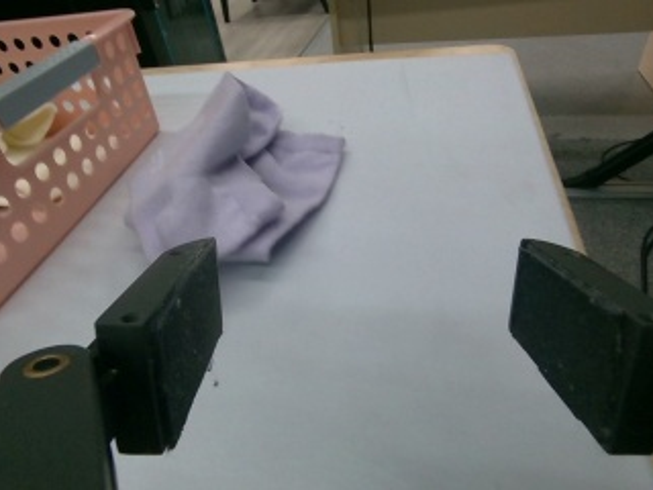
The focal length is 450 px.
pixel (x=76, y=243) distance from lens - 0.246 m
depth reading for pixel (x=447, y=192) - 0.233 m
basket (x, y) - (x=1, y=205)
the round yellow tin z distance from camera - not in this picture
